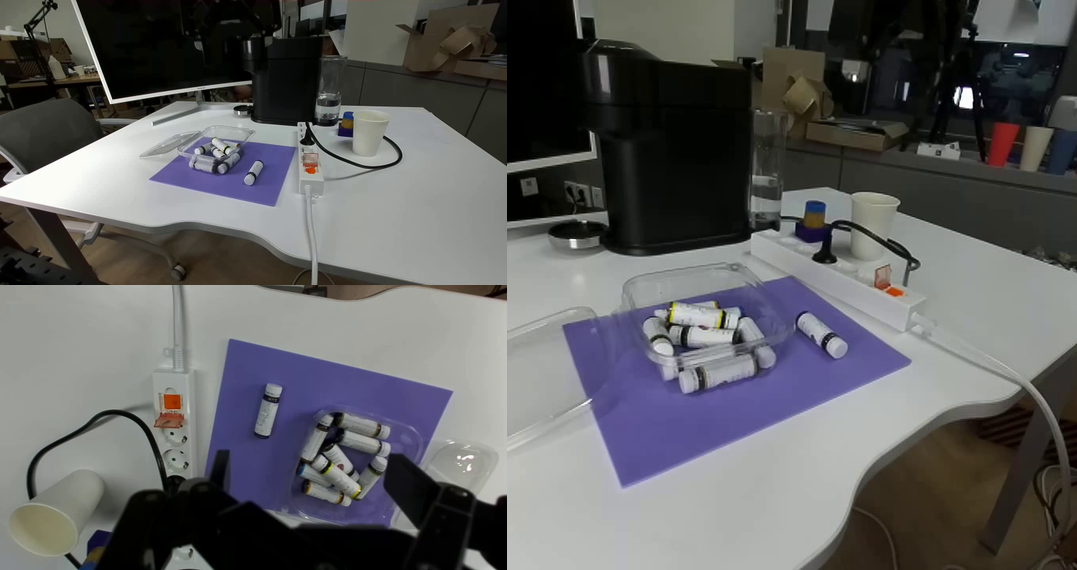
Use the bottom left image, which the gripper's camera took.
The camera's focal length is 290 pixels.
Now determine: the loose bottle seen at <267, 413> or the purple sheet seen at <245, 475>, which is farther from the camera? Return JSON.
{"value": "purple sheet"}
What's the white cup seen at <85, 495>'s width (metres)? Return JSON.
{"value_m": 0.084}
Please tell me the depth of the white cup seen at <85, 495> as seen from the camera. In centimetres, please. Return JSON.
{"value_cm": 42.8}
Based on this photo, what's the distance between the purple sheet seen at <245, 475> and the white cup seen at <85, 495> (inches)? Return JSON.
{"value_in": 9.4}
